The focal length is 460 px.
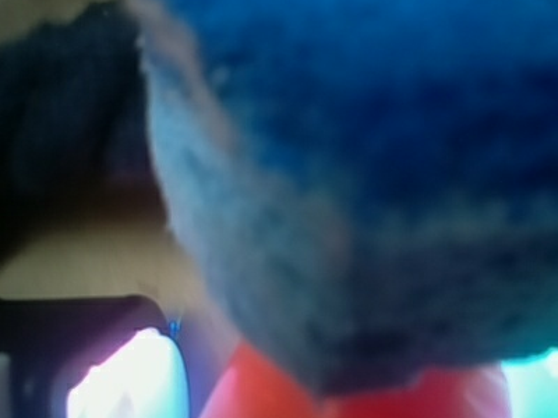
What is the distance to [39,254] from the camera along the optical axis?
79 millimetres

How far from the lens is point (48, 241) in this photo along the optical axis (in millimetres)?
79

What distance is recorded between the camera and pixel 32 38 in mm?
78

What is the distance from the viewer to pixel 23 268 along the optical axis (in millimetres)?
78

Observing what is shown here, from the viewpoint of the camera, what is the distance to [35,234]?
79mm
